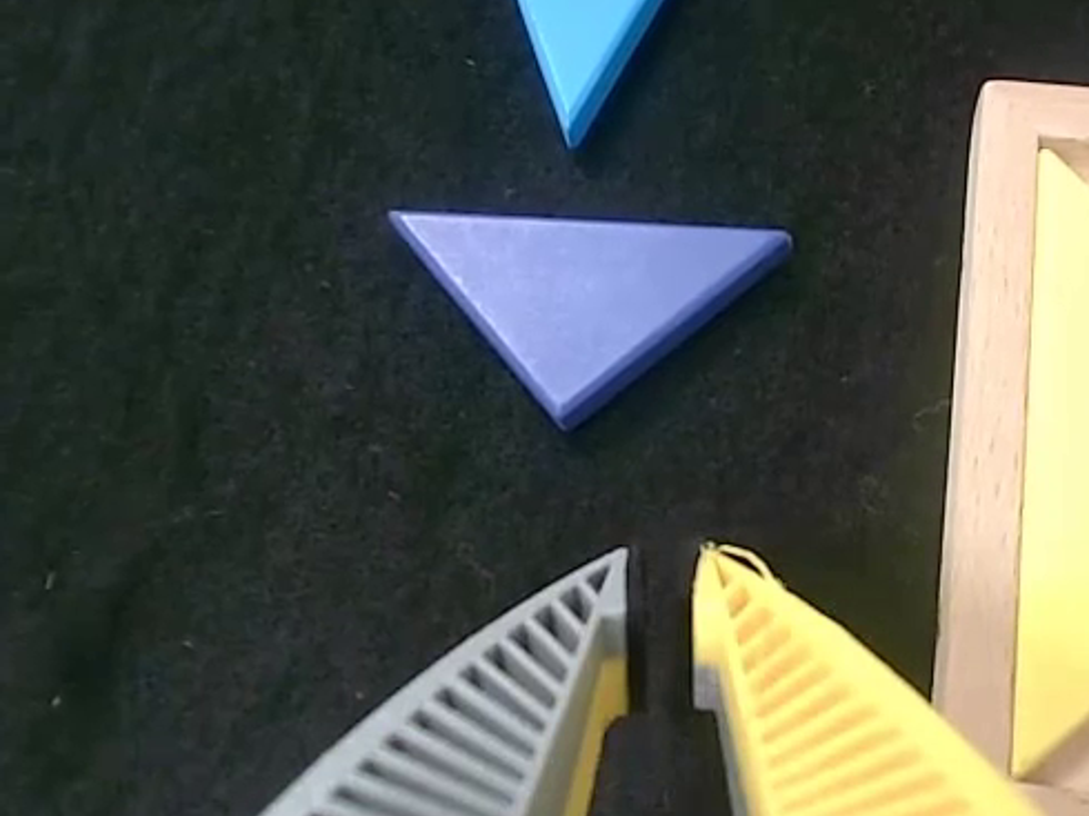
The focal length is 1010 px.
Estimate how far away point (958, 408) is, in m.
0.15
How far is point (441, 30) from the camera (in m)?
0.18
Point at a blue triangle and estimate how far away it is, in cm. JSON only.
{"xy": [581, 305], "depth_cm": 15.6}
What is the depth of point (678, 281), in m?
0.16
